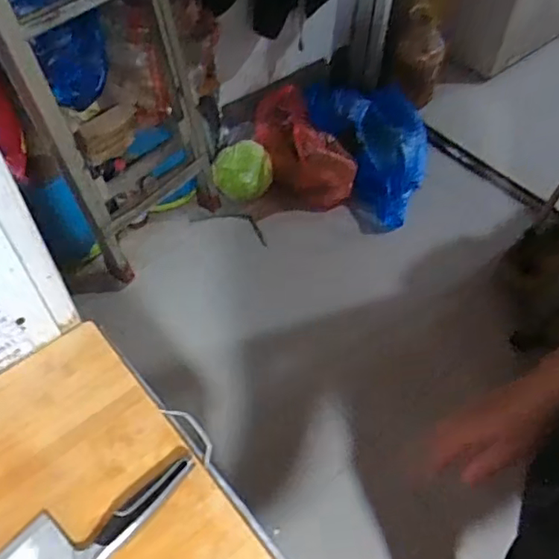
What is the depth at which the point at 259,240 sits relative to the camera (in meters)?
1.67

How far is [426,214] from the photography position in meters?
1.68

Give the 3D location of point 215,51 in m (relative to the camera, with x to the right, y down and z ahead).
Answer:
(-0.172, -0.618, 1.495)

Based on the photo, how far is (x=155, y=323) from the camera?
152.8cm

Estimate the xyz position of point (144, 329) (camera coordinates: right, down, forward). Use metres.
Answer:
(-0.369, 0.137, 1.506)

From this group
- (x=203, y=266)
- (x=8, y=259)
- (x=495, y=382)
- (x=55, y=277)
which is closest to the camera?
(x=8, y=259)

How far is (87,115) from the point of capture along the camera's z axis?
1.40 metres

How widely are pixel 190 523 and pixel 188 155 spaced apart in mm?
1114

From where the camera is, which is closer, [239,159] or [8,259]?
[8,259]

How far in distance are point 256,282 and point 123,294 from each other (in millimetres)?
378

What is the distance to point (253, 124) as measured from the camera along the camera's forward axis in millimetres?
1749

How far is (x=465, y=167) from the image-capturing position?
1.73 meters

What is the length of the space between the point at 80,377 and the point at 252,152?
3.701 ft

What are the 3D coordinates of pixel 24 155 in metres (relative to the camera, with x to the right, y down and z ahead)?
(-0.598, -0.291, 1.297)

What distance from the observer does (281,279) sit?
1.62m

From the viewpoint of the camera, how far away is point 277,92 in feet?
5.84

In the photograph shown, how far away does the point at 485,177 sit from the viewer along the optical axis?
1700mm

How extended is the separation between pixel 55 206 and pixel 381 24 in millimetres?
1168

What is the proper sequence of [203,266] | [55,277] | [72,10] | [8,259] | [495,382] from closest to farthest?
[8,259] → [55,277] → [72,10] → [495,382] → [203,266]

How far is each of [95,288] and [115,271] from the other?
4.78 inches

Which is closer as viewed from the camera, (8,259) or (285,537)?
(8,259)

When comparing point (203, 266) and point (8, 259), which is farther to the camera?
point (203, 266)

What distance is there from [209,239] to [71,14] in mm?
714
